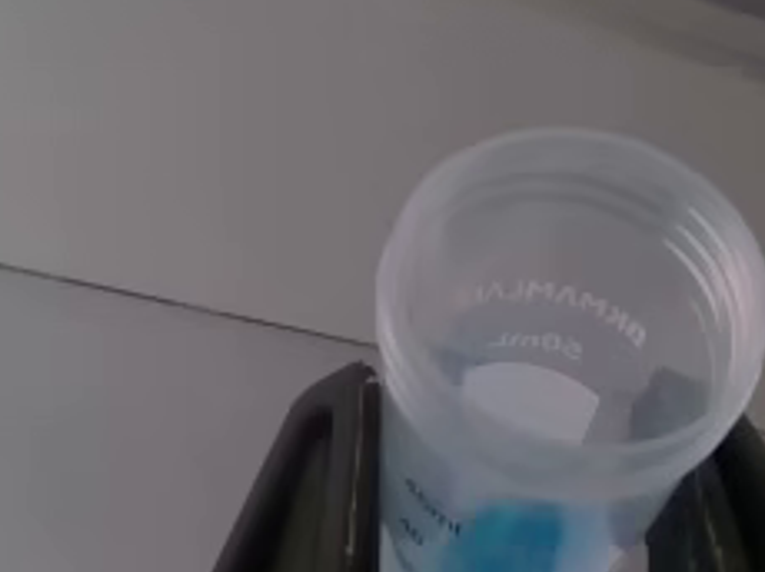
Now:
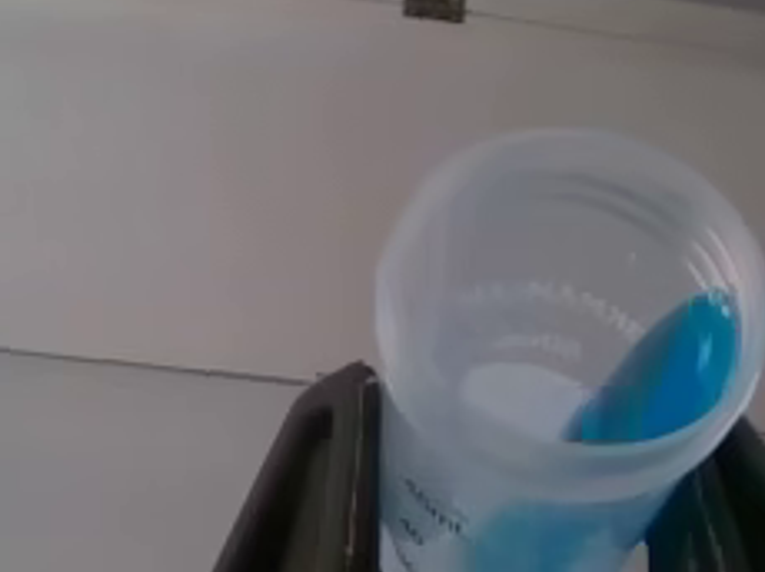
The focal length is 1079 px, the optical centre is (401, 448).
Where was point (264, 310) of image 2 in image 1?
[90, 213]
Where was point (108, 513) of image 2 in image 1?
out of view
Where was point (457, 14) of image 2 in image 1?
out of view
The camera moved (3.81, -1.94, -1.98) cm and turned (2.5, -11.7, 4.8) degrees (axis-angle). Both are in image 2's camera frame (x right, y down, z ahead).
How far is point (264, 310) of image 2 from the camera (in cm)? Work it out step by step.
In image 1: (90, 213)
Lens distortion: small
Corrected for the turn = (90, 213) rotated by (-2.5, 11.7, -4.8) degrees = (304, 286)
Disparity in x = 304 − 264 = 40 px
Pixels from centre = 304 − 401 = -97 px
Depth = (focal length × move right − pixels from centre × move ahead) / disparity = (1079 × 3.81 − (-97) × (-1.98)) / 40 = (4110.99 − 192.06) / 40 = 3918.93 / 40 = 98.0 cm
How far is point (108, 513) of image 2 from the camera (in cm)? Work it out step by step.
In image 1: out of view, so can't triangulate
Depth ≈ 105.6 cm
